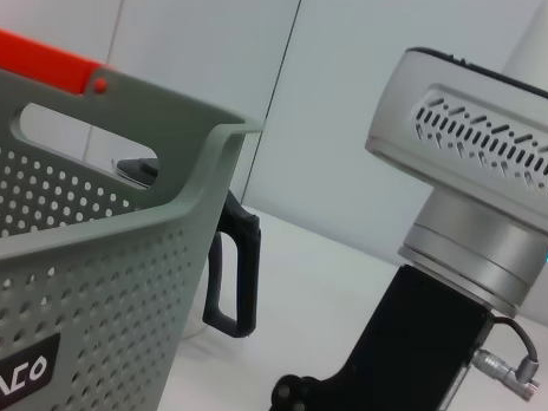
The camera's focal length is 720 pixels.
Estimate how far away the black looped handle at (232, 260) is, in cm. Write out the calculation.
Real span ≈ 9.8 cm
Opposite edges: (228, 334), (236, 201)
Apparent span = √((236 − 228)² + (334 − 201)²) = 133 px
Distance from the camera = focal length × real span / apparent span = 720 × 9.8 / 133 = 53.1 cm
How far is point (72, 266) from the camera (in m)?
0.26
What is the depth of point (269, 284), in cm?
70.9
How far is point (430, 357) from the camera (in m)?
0.31
